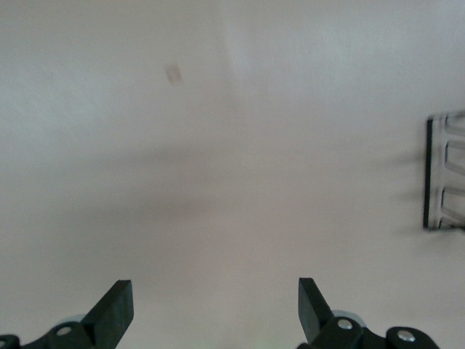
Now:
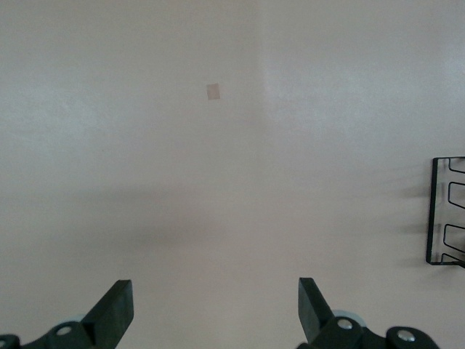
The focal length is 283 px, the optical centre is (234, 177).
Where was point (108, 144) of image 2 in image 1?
[74, 144]
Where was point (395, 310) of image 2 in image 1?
[393, 278]
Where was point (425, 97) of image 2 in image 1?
[415, 48]
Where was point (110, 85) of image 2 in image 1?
[62, 80]
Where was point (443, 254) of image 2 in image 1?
[441, 218]
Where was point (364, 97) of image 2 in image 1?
[344, 58]
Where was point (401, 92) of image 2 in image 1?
[386, 46]
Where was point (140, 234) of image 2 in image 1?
[124, 231]
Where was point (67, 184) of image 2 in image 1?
[42, 189]
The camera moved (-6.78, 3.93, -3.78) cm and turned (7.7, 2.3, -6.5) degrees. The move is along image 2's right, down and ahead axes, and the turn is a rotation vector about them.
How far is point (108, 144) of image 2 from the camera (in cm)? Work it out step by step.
In image 1: (74, 144)
Lens distortion: small
Without the rotation = (74, 144) rotated by (-7.7, -2.3, 6.5) degrees = (63, 163)
Shift in x = 63 - 108 = -45 px
Pixels from centre = 63 - 234 = -171 px
Depth = (focal length * move right - pixels from centre * move ahead) / shift = (283 * (-6.78) - (-171) * (-3.78)) / (-45) = (-1918.74 - 646.38) / (-45) = -2565.12 / (-45) = 57.0 cm
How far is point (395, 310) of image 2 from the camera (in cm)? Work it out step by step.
In image 1: (393, 278)
Lens distortion: small
Without the rotation = (393, 278) rotated by (-7.7, -2.3, 6.5) degrees = (373, 338)
Shift in y = 338 - 310 = 28 px
Pixels from centre = 338 - 177 = 161 px
Depth = (focal length * move down - pixels from centre * move ahead) / shift = (283 * 3.93 - 161 * (-3.78)) / 28 = (1112.19 - (-608.58)) / 28 = 1720.77 / 28 = 61.5 cm
